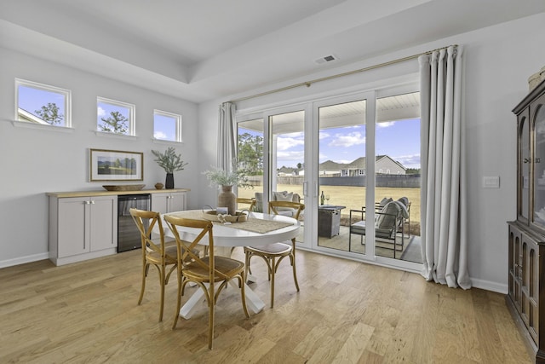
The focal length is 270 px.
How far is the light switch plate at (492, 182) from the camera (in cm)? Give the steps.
Endpoints: (482, 182), (499, 182)
Actual span ≈ 17.3 cm
Apparent span = 499 - 482 = 17 px
Depth = focal length × actual span / apparent span = 270 × 17.3 / 17 = 274.8 cm
